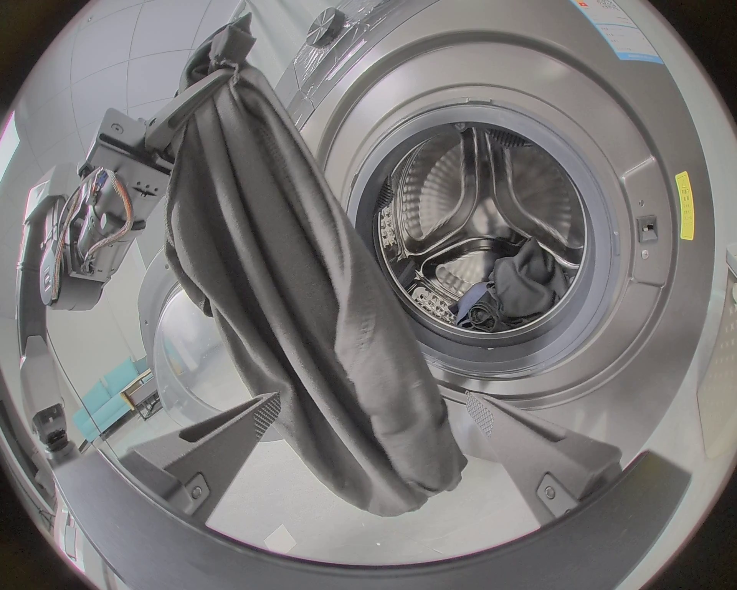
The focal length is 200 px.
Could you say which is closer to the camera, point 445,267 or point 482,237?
point 482,237

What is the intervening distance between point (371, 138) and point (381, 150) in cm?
2.5

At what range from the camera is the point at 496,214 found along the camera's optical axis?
35.9 centimetres

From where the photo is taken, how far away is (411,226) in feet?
1.77

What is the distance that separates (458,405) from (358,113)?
45.0 centimetres

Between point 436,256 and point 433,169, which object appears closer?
point 433,169

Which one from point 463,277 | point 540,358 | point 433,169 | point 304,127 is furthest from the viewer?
point 463,277

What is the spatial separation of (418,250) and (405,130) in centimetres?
40.8

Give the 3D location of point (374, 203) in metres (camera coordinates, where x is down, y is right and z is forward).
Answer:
(-0.129, 0.008, 0.264)

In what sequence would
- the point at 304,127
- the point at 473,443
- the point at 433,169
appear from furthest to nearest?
the point at 433,169
the point at 473,443
the point at 304,127

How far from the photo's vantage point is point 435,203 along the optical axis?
17.81 inches

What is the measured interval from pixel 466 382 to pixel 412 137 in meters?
0.33

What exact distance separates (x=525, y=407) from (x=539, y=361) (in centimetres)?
8.7

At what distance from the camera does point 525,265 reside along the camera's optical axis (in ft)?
0.88

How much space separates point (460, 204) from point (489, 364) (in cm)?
34.5

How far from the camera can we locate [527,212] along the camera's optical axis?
1.055 ft

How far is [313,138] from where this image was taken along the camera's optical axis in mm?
223

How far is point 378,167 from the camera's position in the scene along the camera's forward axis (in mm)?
204

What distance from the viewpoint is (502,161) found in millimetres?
308

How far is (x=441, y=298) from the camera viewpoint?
53.7cm

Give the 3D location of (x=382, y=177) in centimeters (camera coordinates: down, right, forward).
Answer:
(-14.7, 1.7, 22.8)

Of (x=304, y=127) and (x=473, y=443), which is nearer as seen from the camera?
(x=304, y=127)

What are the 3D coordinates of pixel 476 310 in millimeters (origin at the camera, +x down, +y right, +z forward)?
(28, 190, 328)
